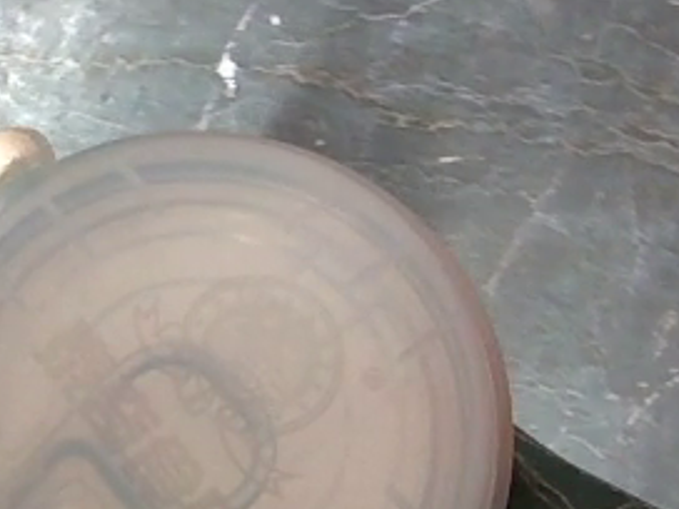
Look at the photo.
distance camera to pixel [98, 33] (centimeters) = 22
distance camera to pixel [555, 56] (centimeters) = 23
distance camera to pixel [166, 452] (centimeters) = 10
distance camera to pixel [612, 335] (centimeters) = 24
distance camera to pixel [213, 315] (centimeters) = 10
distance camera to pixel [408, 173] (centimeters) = 23
